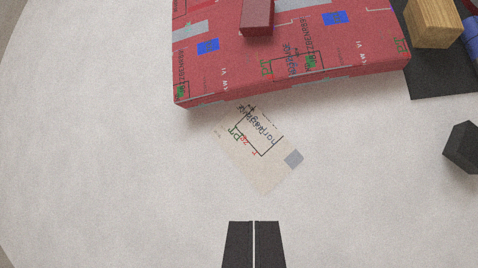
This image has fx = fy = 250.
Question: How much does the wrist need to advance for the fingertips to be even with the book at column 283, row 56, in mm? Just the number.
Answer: 136

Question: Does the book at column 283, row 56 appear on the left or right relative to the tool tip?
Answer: right

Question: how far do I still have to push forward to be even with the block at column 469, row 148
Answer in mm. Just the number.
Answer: 66

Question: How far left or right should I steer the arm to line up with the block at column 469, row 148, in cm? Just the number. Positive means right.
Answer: +19.2

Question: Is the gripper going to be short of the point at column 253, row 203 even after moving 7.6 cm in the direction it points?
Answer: Yep

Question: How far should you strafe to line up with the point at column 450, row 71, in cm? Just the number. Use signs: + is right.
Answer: +20.7

